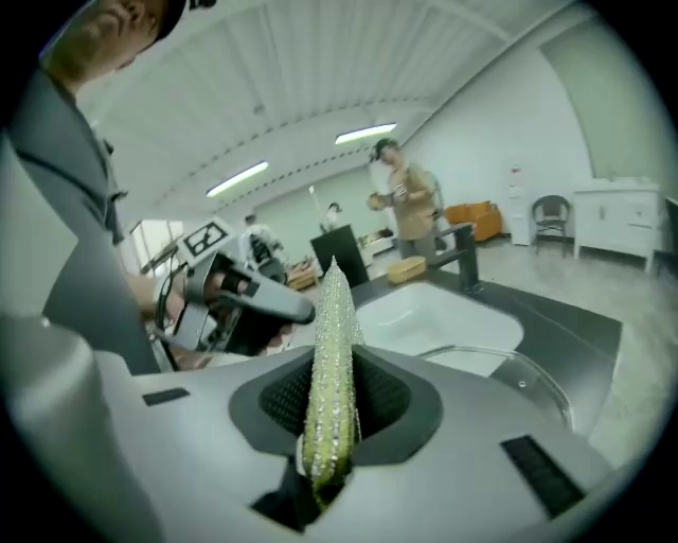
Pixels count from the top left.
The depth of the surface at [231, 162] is 219 cm.
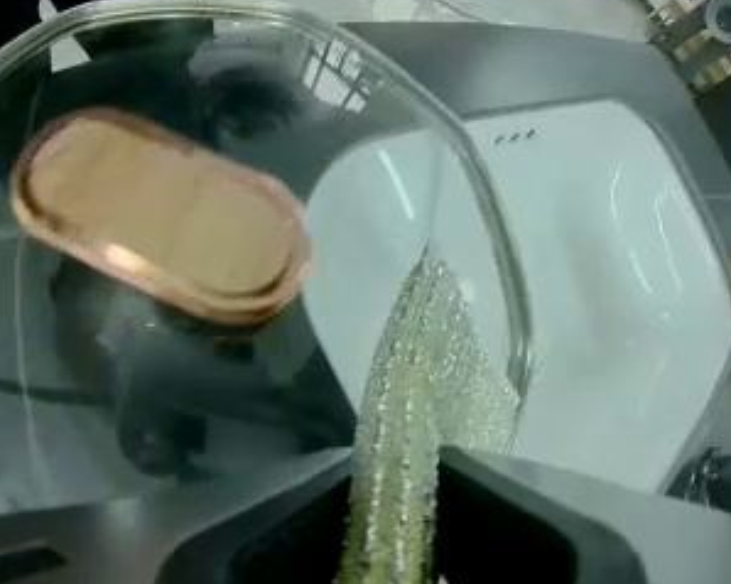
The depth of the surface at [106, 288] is 13 cm.
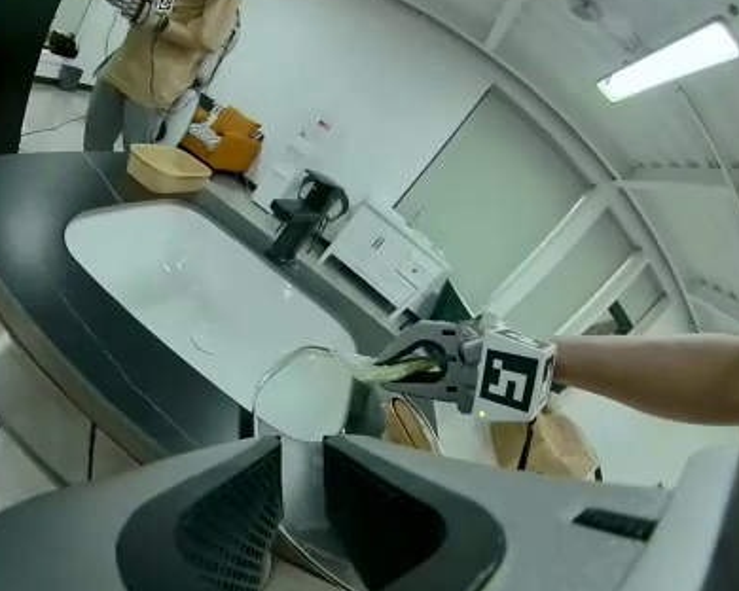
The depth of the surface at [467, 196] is 311 cm.
